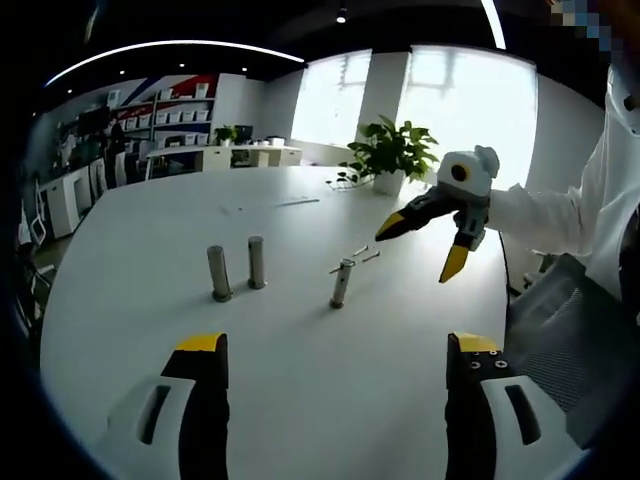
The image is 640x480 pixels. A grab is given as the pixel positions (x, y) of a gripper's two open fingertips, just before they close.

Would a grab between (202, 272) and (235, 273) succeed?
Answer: Yes

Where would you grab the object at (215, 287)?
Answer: [[209, 282], [227, 264]]

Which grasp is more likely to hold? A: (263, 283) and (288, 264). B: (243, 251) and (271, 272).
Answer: B

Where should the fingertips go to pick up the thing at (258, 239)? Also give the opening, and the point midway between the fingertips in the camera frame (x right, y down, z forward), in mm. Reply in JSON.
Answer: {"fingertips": [[247, 269], [266, 255]], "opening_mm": 38, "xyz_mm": [-93, 22, 246]}

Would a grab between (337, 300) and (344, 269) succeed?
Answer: Yes

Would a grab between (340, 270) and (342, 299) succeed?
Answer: Yes

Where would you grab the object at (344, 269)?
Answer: [[324, 278], [360, 289]]

